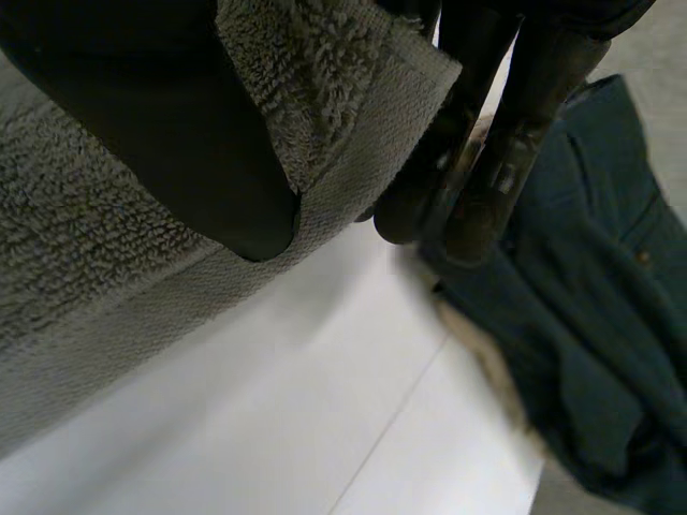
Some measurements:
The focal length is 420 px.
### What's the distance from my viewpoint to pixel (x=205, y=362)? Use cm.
16 cm

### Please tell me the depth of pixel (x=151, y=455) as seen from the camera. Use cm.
14 cm

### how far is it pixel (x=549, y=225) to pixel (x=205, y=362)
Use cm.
17 cm

